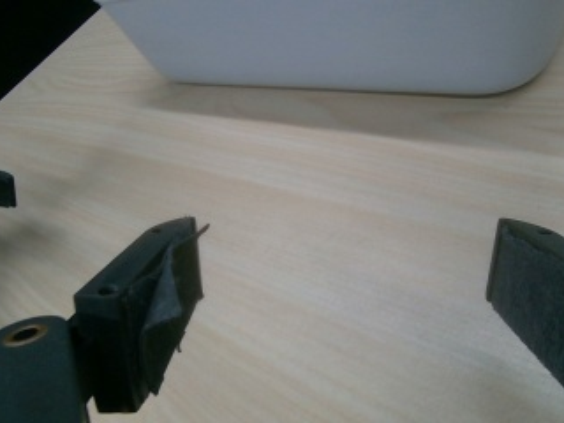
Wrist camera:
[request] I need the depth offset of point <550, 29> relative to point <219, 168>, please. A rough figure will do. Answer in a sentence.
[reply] Depth difference is -83 millimeters.
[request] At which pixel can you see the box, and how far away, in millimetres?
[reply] <341, 44>, 206 millimeters
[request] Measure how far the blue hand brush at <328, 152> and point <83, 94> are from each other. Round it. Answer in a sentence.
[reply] I don't see the blue hand brush anywhere in the frame.
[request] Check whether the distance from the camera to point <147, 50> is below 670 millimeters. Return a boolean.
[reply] True
